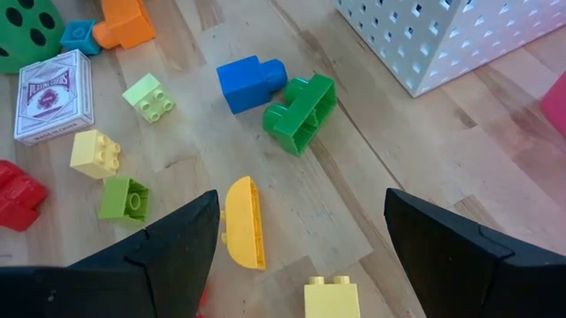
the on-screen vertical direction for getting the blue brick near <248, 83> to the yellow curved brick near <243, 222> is down
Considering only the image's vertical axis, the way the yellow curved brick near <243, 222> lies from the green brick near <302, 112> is down.
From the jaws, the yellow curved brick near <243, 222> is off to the left as seen in the photo.
